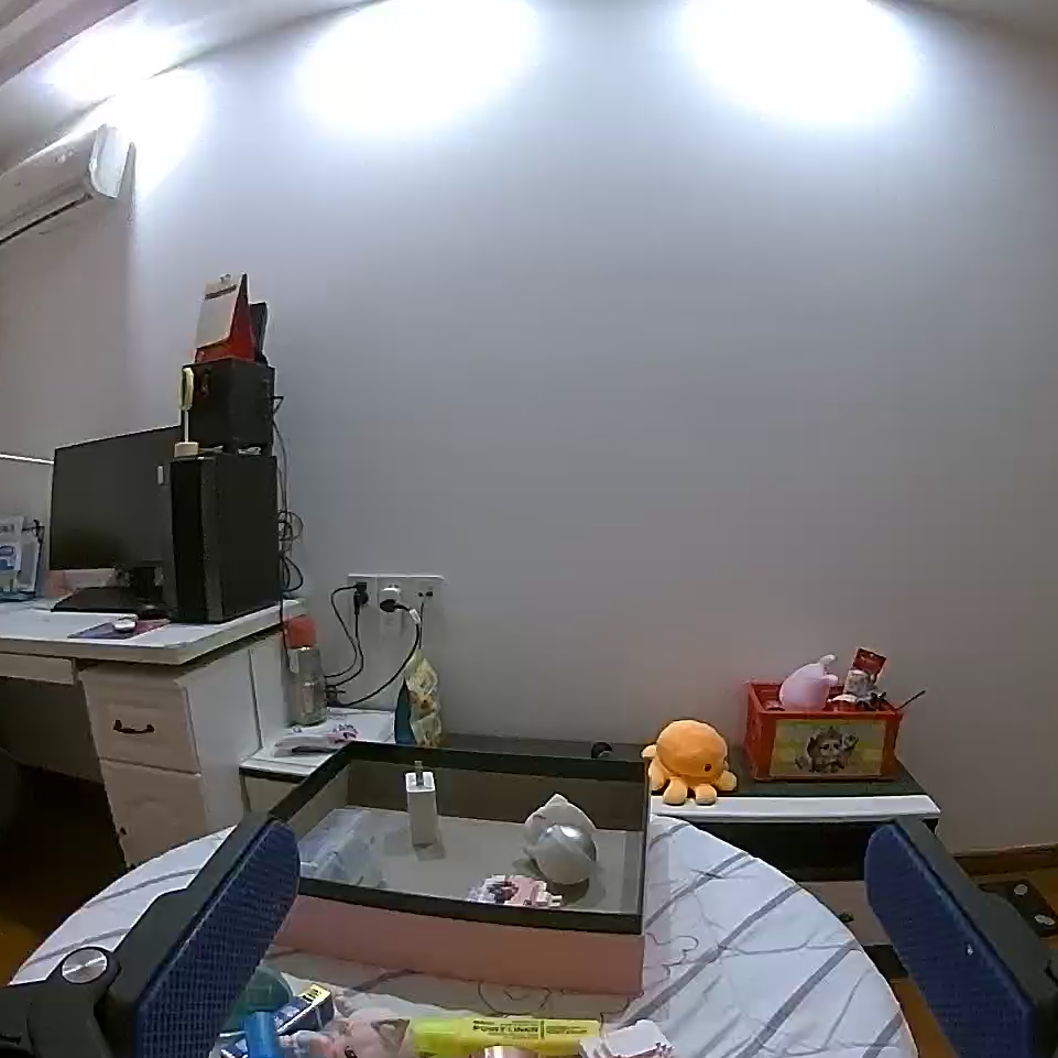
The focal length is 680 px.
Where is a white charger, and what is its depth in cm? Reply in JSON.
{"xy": [422, 806], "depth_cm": 51.0}
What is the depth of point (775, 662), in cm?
151.5
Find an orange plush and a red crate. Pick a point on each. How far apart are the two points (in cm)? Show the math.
Orange plush: at (691, 751), depth ≈ 127.8 cm
Red crate: at (824, 740), depth ≈ 132.4 cm
Gap across the image ≈ 28.9 cm
Depth gap = 132.4 − 127.8 = 4.6 cm
Distance = √(gap across the image² + depth gap²) = √(28.9² + 4.6²) = 29.3 cm
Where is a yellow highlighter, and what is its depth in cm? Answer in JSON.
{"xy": [506, 1032], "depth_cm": 30.6}
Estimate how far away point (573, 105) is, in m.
1.31
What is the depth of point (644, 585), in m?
1.51
